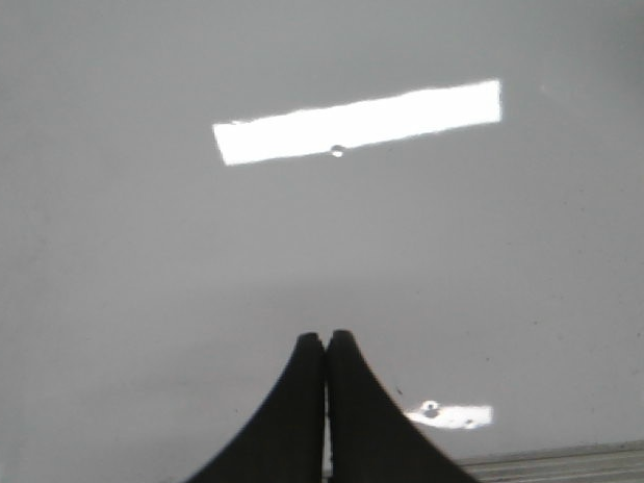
**How far is the surface at (92, 183) from where the picture was taken? Use a full sentence.**
The depth of the surface at (92, 183) is 236 mm.

**How far is the surface at (166, 103) from where the picture was taken? Use a full sentence.**
The depth of the surface at (166, 103) is 246 mm.

**How far is the surface at (256, 126) from where the picture was taken? Use a full sentence.**
The depth of the surface at (256, 126) is 237 mm.

**How far is the surface at (223, 172) from where the picture was taken? Use a full sentence.**
The depth of the surface at (223, 172) is 233 mm.

**How far is the surface at (339, 28) from where the picture was taken? Use a full sentence.**
The depth of the surface at (339, 28) is 251 mm.

